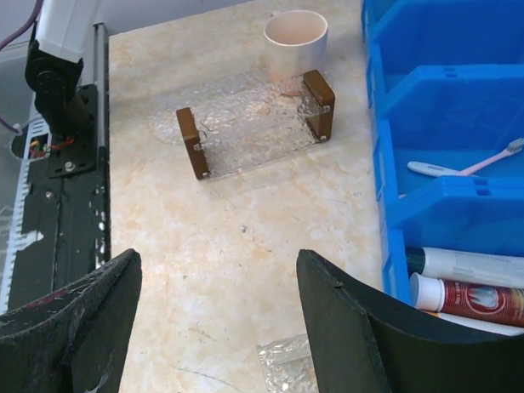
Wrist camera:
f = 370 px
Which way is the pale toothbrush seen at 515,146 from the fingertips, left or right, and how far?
Close to 33.8 centimetres to the right.

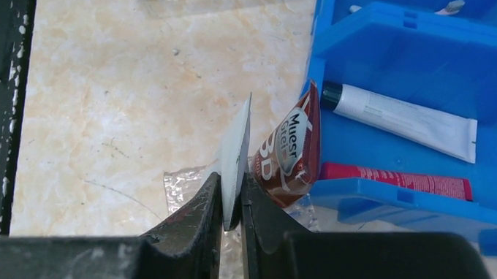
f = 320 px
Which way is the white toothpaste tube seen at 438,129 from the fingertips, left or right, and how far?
Close to 20.4 centimetres to the right.

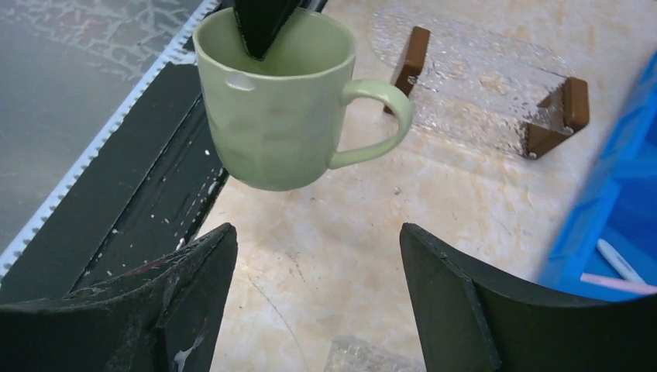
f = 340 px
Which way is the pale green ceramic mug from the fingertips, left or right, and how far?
Close to 2.0 centimetres to the left.

